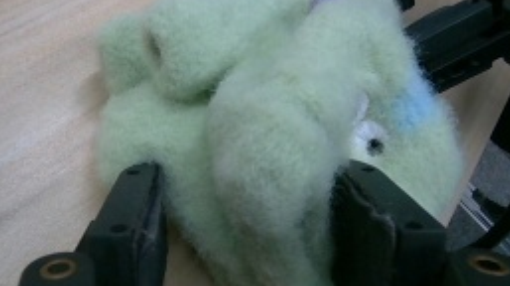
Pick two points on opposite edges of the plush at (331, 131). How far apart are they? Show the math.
True size ≈ 6.4 cm
Opposite edges: (169, 212), (427, 85)
Size in the image = √((427 - 169)² + (212 - 85)²) = 288 px
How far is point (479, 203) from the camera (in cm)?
118.5
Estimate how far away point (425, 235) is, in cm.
6.4
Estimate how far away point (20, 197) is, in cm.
10.4
